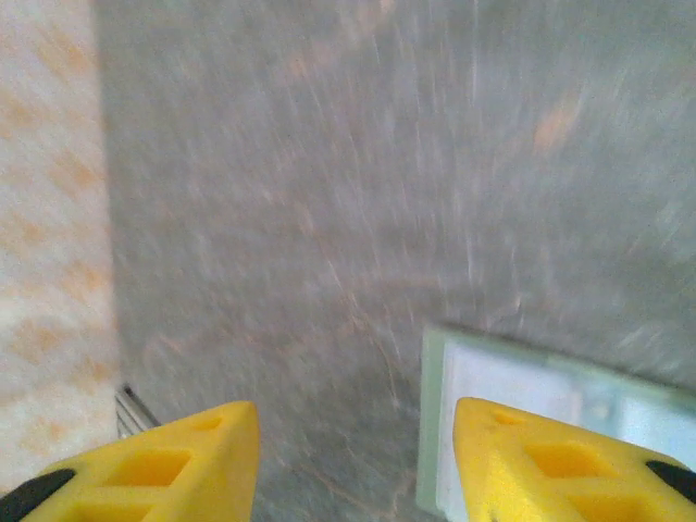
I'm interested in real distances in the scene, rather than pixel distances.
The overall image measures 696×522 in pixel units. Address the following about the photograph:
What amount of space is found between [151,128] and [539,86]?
38.4 cm

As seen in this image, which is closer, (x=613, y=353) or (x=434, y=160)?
(x=613, y=353)

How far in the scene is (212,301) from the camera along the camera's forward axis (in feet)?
1.262

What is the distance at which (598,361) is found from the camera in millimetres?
167

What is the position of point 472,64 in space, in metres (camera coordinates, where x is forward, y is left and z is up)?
(0.185, -0.053, 0.085)

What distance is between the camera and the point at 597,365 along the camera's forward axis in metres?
0.167

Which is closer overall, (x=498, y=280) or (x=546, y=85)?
(x=546, y=85)

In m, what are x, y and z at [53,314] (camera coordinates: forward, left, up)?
(0.564, 0.400, -0.077)

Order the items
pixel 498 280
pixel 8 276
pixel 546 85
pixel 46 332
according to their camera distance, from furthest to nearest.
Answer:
pixel 46 332 → pixel 8 276 → pixel 498 280 → pixel 546 85

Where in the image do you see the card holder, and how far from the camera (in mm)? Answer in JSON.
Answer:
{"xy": [434, 424], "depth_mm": 228}

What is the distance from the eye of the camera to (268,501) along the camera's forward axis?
14.40 inches

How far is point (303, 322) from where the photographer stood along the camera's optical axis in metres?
0.295

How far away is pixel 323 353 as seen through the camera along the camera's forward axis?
0.933 feet

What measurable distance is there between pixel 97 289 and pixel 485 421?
0.644 m

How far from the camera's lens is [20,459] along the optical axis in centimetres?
57.9

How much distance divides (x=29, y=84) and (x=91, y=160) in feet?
0.336

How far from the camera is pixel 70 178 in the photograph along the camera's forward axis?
54.1 cm

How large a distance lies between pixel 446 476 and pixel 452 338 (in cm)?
7.9
